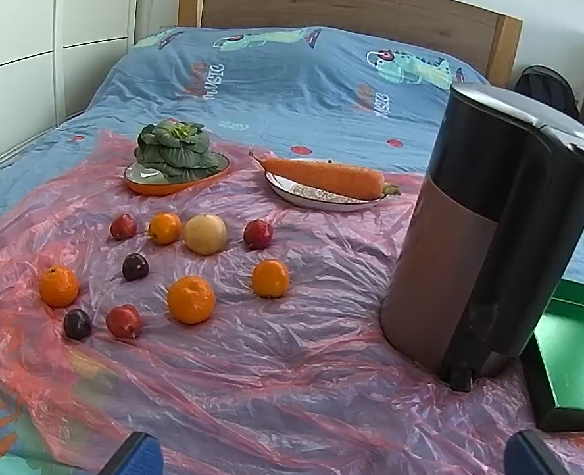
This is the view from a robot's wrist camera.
Camera-to-point (206, 300) range (cm)? Answer in JSON.
Answer:
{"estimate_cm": 36.0}
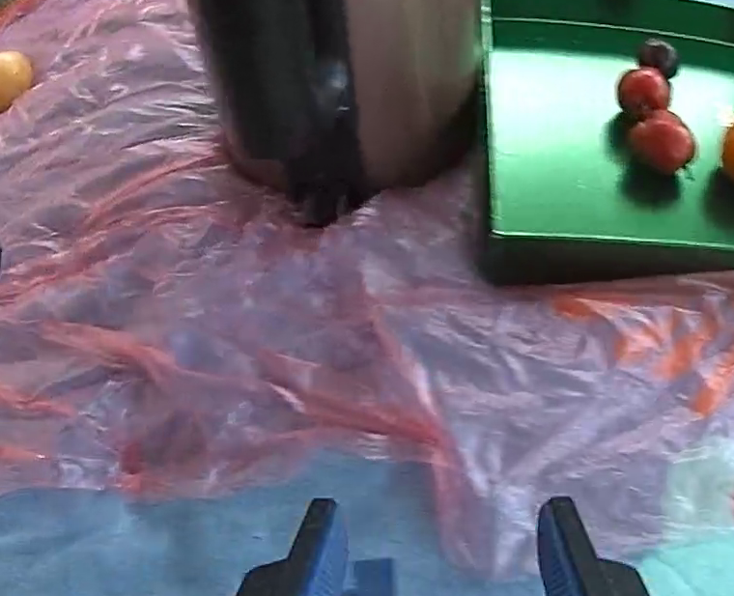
Camera-to-point (587, 552) range (cm)? Answer in JSON.
Answer:
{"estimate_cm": 8.8}
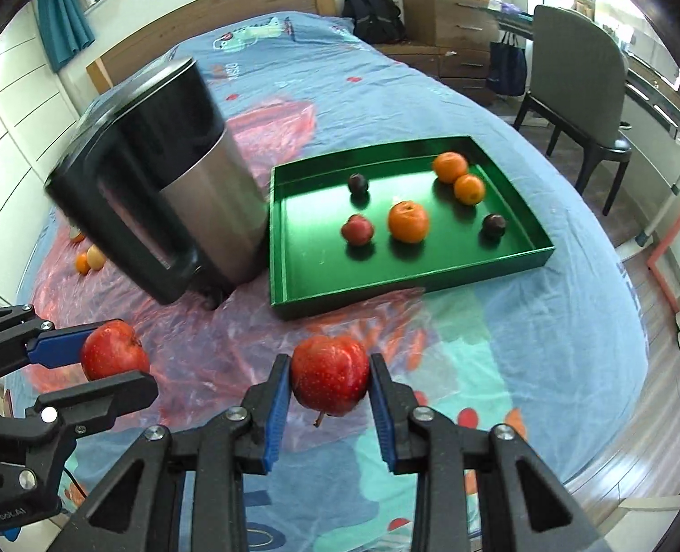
Camera-to-point (406, 179) range (cm)? Answer in JSON.
Answer:
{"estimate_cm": 34.8}
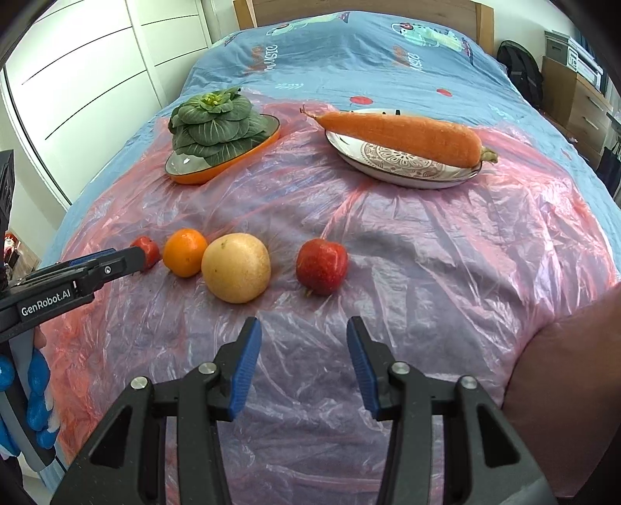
Camera-to-point (176, 328) range (cm)? Answer in JSON.
Answer:
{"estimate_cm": 15.5}
